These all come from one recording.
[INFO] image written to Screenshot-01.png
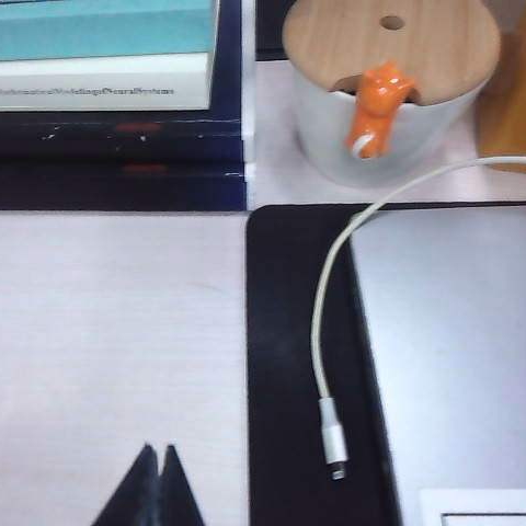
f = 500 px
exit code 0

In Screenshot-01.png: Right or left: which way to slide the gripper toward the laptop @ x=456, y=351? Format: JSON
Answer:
{"value": "right"}
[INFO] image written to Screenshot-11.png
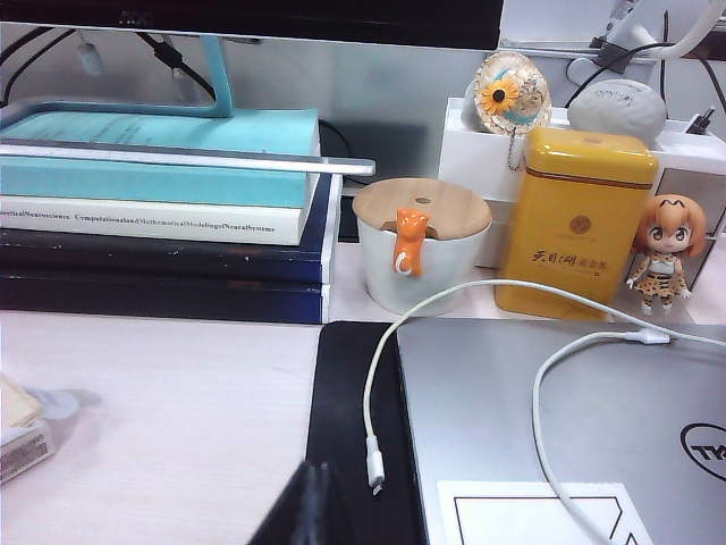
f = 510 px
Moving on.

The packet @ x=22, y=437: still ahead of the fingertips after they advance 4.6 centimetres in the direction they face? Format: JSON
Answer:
{"value": true}
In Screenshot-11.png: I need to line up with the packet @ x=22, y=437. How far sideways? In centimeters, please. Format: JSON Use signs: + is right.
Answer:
{"right_cm": -16.0}
